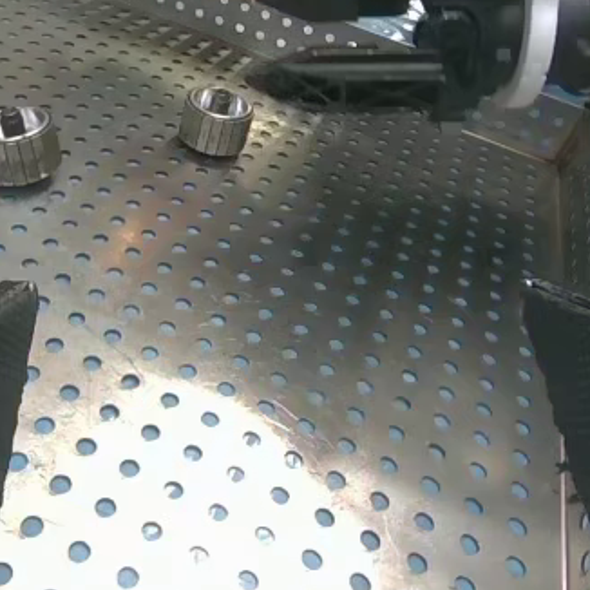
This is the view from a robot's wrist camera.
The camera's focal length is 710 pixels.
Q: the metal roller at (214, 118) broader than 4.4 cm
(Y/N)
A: N
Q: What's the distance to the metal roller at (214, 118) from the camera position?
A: 34.2 cm
